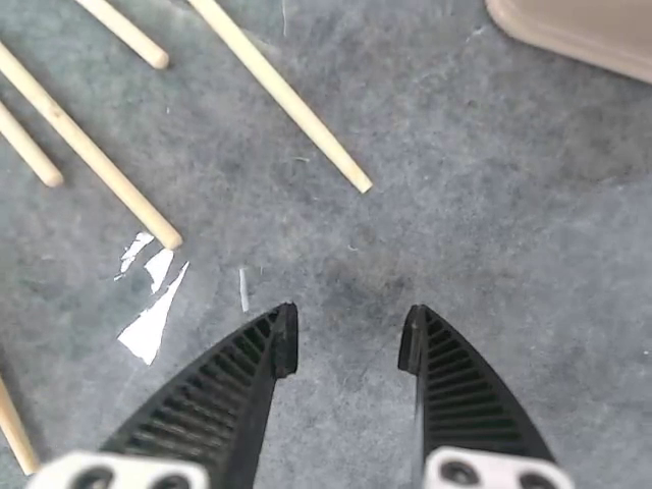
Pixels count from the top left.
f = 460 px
From where the picture was taken, the point at (55, 421) is about 0.161m away.
From where the picture was taken, the point at (318, 130) is about 0.137m away.
From where the picture was taken, the point at (418, 297) is about 0.147m away.
From where the picture was taken, the point at (62, 111) is about 0.142m away.
From where the picture was taken, the point at (287, 445) is about 0.157m away.
